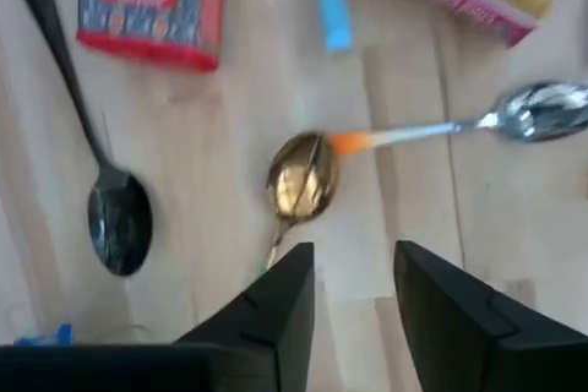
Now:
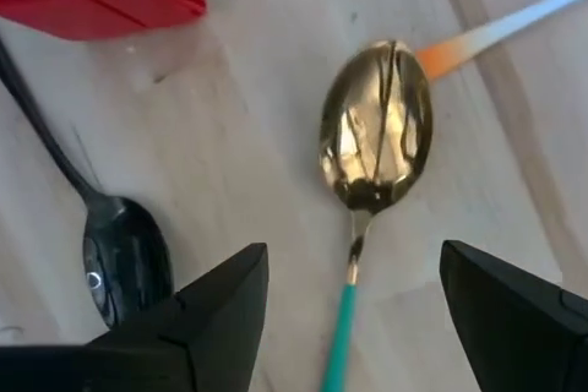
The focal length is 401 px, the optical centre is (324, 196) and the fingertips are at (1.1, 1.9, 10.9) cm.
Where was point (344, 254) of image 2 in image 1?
[268, 243]
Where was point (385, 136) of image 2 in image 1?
[304, 189]
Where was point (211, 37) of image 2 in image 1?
[216, 85]
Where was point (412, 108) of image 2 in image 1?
[323, 180]
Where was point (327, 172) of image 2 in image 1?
[268, 195]
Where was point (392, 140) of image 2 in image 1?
[308, 192]
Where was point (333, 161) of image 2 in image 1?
[272, 191]
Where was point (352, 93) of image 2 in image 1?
[292, 158]
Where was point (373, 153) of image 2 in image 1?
[295, 195]
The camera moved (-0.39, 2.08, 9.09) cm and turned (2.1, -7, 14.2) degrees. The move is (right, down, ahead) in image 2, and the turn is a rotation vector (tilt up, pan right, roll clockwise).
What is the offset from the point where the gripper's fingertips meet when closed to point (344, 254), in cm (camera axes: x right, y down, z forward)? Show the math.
Same point in image 1: (268, 243)
Lens distortion: small, but the parallax is too slight for a reliable depth
Depth ~ 16.6 cm
Right of the camera = (x - centre x) * depth / focal length = (344 - 324) * 16.6 / 401 = 0.8 cm
Down from the camera = (y - centre y) * depth / focal length = (254 - 196) * 16.6 / 401 = 2.4 cm
From the fingertips = (right, down, depth) - fingertips = (0.8, 2.4, 16.6) - (1.1, 1.9, 10.9) = (-0.3, 0.5, 5.7) cm
Would closing now pinch that exact spot? no
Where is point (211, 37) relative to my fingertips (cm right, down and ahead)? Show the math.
Same point in image 1: (216, 85)
Lens distortion: small
Corrected for the turn = (216, 85) rotated by (-2.1, 7, -14.2) degrees = (246, 126)
Parallax in y = 126 - 37 = 89 px
Pixels from centre = 126 - 196 = -70 px
Depth = (focal length * move down - pixels from centre * move ahead) / parallax = (401 * 2.08 - (-70) * 9.09) / 89 = (834.08 - (-636.3)) / 89 = 1470.38 / 89 = 16.5 cm
Right of the camera = (x - centre x) * depth / focal length = (211 - 324) * 16.5 / 401 = -4.6 cm
Down from the camera = (y - centre y) * depth / focal length = (37 - 196) * 16.5 / 401 = -6.5 cm
From the fingertips = (right, down, depth) - fingertips = (-4.6, -6.5, 16.5) - (1.1, 1.9, 10.9) = (-5.7, -8.4, 5.6) cm
Would closing now pinch that exact spot? no
